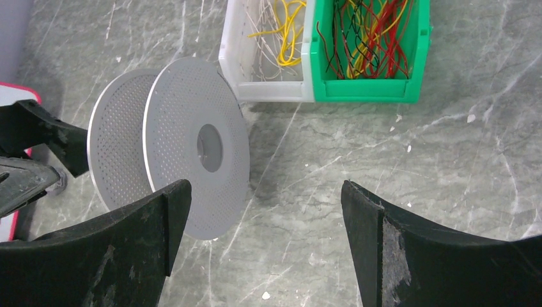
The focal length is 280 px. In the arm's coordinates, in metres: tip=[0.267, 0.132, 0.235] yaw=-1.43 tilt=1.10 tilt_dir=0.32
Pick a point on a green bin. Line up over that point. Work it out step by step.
Green bin: at (364, 89)
Going straight down, the gripper lands at: (331, 199)
Gap right in the picture: about 0.051 m
Gap up in the picture: about 0.126 m
Picture right, in the arm's axes = (cos(yaw), sin(yaw)) = (cos(-1.43), sin(-1.43)) = (0.140, -0.990)
Picture up, in the arm's axes = (-sin(yaw), cos(yaw)) = (0.990, 0.140)
Move = gap right * picture right + gap up * picture up = 0.051 * (0.140, -0.990) + 0.126 * (0.990, 0.140) = (0.132, -0.033) m
Target = tip + move = (0.267, 0.132) + (0.132, -0.033) = (0.399, 0.099) m
Length of the move = sqrt(0.132^2 + (-0.033)^2) = 0.136 m
Lined up already (within 0.02 m)? 0.136 >= 0.02, so no
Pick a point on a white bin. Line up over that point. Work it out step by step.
White bin: at (265, 91)
Going straight down, the gripper lands at: (331, 199)
Gap right in the picture: about -0.075 m
Gap up in the picture: about 0.143 m
Picture right, in the arm's axes = (cos(yaw), sin(yaw)) = (cos(-1.43), sin(-1.43)) = (0.140, -0.990)
Picture up, in the arm's axes = (-sin(yaw), cos(yaw)) = (0.990, 0.140)
Move = gap right * picture right + gap up * picture up = -0.075 * (0.140, -0.990) + 0.143 * (0.990, 0.140) = (0.131, 0.094) m
Target = tip + move = (0.267, 0.132) + (0.131, 0.094) = (0.398, 0.226) m
Length of the move = sqrt(0.131^2 + 0.094^2) = 0.161 m
Lined up already (within 0.02 m)? 0.161 >= 0.02, so no
